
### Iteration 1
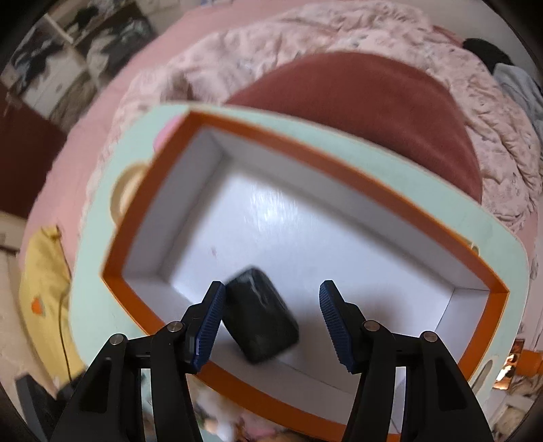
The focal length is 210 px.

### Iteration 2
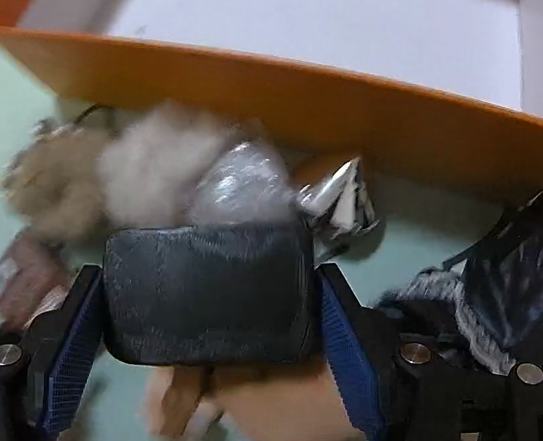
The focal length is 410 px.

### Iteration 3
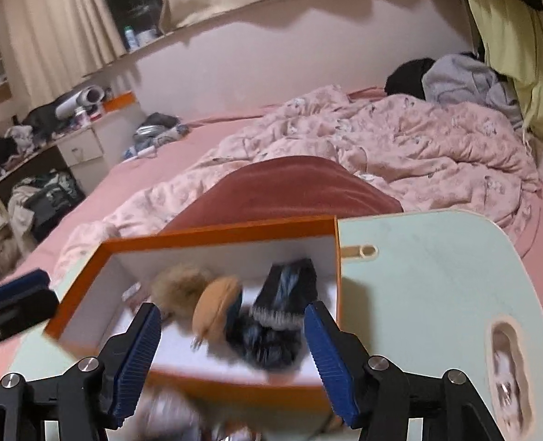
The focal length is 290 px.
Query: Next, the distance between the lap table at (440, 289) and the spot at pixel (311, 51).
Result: roughly 125.1 centimeters
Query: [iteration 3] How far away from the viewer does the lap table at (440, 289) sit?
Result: roughly 20.8 centimeters
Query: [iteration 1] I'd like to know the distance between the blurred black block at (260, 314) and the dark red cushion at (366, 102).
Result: roughly 19.4 centimeters
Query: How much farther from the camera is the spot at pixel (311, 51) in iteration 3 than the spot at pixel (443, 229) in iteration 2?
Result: 98.6 centimeters
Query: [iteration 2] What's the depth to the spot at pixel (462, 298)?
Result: roughly 11.9 centimeters
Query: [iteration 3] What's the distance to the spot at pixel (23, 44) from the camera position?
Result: roughly 115.0 centimeters
